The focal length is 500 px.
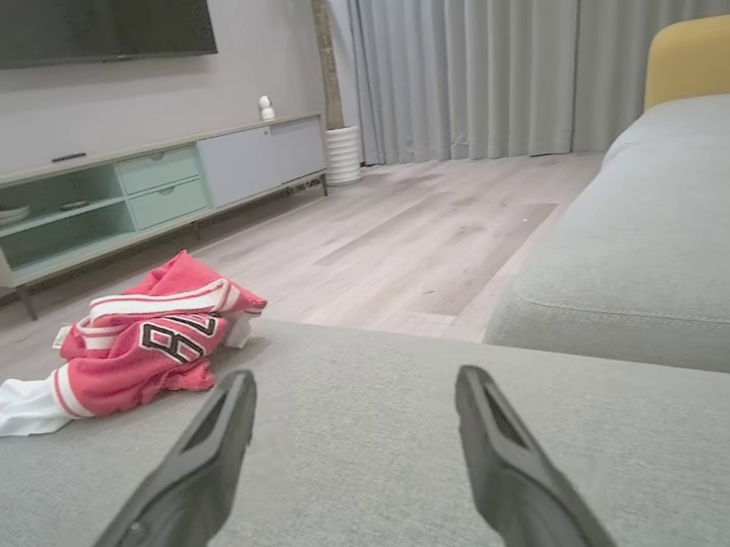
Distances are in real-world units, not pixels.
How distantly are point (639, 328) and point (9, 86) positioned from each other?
8.024 ft

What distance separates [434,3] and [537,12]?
72.2 cm

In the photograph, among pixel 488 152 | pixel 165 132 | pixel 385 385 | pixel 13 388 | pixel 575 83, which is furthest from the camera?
pixel 488 152

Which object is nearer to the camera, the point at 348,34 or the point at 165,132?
the point at 165,132

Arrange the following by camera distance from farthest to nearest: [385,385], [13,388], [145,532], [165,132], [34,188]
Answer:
[165,132]
[34,188]
[13,388]
[385,385]
[145,532]

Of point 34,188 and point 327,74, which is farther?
point 327,74

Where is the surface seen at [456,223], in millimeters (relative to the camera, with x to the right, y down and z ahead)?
(400, -216, 2259)

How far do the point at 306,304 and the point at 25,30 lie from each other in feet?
5.301

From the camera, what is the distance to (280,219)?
2.879 m

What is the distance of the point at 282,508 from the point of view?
260 millimetres

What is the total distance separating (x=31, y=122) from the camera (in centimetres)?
212.4

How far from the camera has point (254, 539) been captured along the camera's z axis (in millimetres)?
242

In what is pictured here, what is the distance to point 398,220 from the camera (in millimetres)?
2450

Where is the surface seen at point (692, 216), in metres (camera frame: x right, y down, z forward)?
(0.441, -0.076, 0.695)

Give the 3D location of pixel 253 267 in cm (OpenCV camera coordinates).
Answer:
(-46.0, -2.3, 205.7)

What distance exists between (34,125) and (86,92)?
306mm

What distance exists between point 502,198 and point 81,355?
2.350 metres

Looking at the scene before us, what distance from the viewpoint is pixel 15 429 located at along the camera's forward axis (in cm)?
38.6

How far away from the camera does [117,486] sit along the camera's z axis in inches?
11.81

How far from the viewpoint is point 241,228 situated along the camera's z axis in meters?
2.817

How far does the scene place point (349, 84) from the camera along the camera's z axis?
13.529 ft

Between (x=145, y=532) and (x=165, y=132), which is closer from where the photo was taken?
(x=145, y=532)

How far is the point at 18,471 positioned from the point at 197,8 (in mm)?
2889
